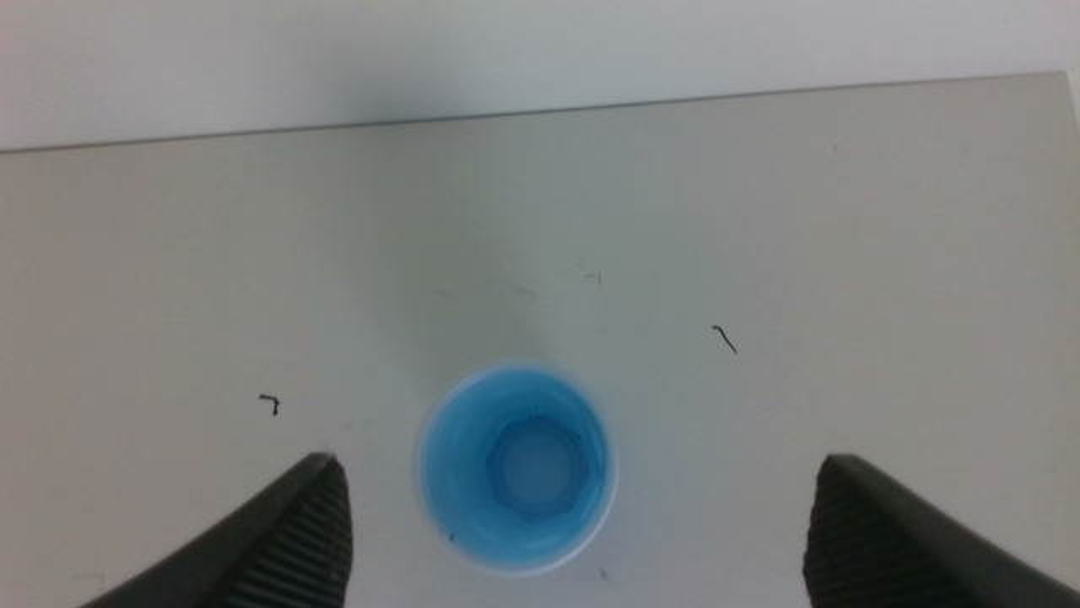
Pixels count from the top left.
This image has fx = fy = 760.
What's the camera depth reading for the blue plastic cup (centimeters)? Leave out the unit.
34.9

